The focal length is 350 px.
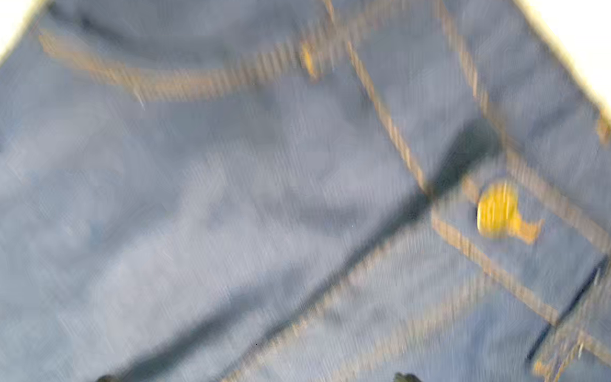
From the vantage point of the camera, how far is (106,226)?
189mm

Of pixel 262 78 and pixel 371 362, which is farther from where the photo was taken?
pixel 371 362

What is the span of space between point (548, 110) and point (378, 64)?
7.7cm

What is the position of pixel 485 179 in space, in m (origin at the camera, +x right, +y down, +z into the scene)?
(0.083, -0.005, 0.185)

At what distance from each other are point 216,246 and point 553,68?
6.93 inches

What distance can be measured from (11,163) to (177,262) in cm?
11.4

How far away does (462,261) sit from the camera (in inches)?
7.56

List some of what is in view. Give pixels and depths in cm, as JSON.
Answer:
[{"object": "brass-coloured button", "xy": [495, 210], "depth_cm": 18.8}]

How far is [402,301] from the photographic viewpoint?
19.5 cm

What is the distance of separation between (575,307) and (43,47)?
0.301 meters

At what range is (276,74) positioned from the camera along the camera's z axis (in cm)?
17.5

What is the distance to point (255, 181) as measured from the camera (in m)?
0.184

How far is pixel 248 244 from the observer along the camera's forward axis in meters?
0.190

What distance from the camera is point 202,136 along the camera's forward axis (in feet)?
0.591

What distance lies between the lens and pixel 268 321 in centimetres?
19.8

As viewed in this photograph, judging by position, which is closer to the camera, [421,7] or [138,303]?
[421,7]

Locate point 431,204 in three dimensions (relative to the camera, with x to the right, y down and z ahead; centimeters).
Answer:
(6.0, 0.6, 18.6)
